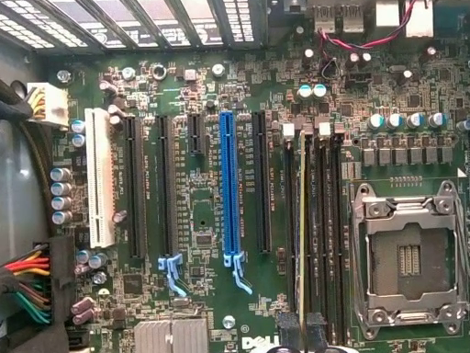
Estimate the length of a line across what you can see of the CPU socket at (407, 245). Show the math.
Actual span ~ 8.5 cm
Endpoints: (405, 196), (412, 325)
Span in the image = sqrt((412 - 405)**2 + (325 - 196)**2) = 129 px
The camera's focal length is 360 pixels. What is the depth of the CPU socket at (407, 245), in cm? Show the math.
Distance from the camera = focal length * actual span / span in the image = 360 * 8.5 / 129 = 23.7 cm
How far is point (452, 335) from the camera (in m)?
0.242
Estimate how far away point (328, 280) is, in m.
0.237
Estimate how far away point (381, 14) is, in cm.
21.2
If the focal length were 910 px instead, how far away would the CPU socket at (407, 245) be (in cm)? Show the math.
Distance from the camera = focal length * actual span / span in the image = 910 * 8.5 / 129 = 60.0 cm
